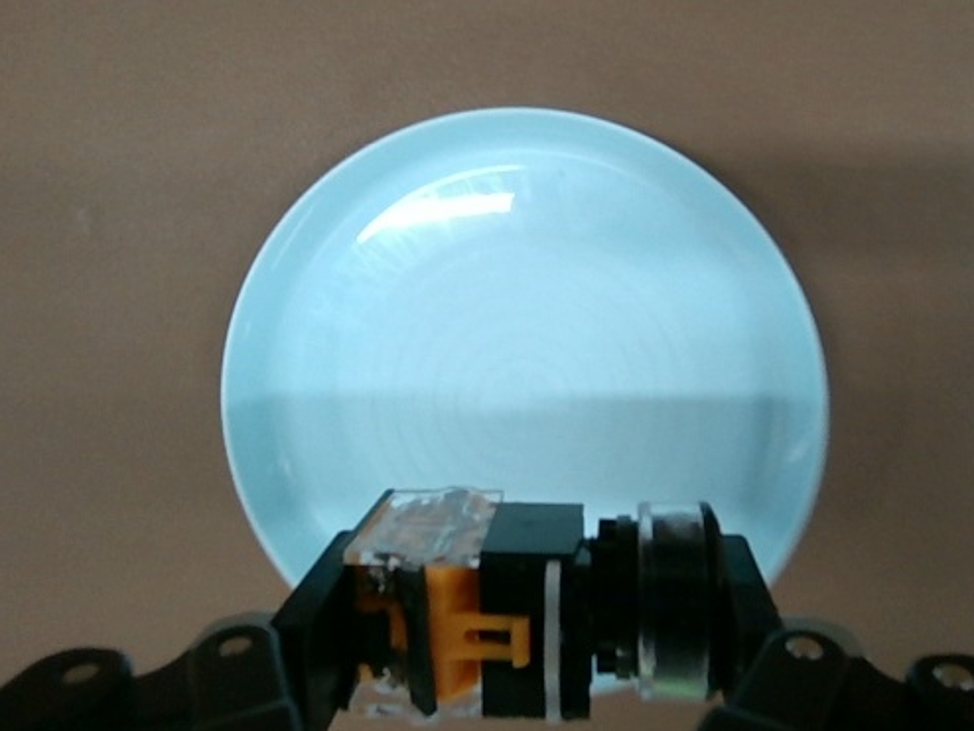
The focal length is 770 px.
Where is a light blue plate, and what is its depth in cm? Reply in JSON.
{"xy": [523, 302], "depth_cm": 23.9}
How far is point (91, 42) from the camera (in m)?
0.241
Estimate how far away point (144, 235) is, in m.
0.249
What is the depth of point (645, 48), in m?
0.233
